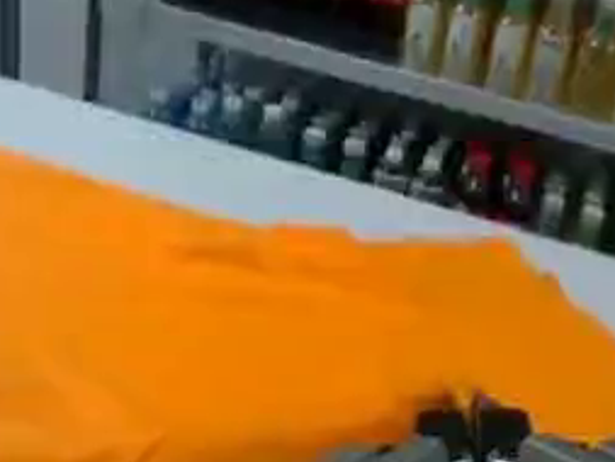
### Depth to pixel [239, 156], please. Report lengths in centimeters. Number only.
67.3

### depth of pixel [443, 100]
Report lengths in centimeters. Number only.
132.0

### Is the camera closer to pixel [377, 200] than to pixel [86, 232]? (Y/N)
N

